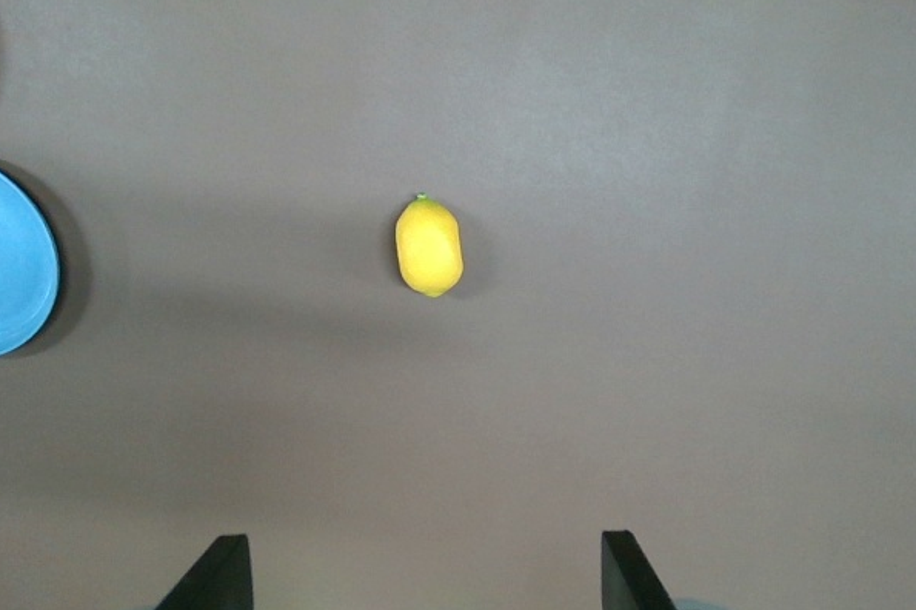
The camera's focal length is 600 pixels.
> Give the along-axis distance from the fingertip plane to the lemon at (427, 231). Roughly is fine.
approx. 37 centimeters
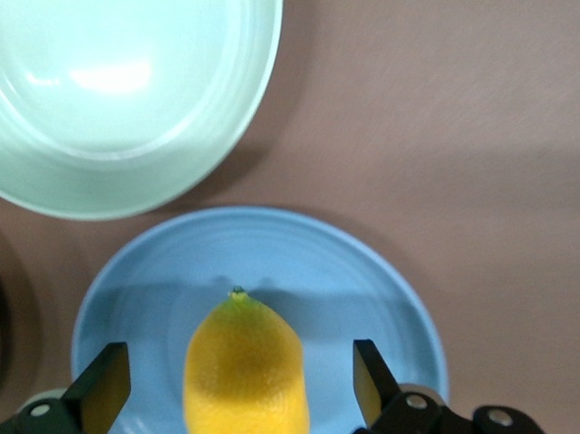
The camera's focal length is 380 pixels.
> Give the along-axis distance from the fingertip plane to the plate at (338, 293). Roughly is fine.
approx. 4 centimeters
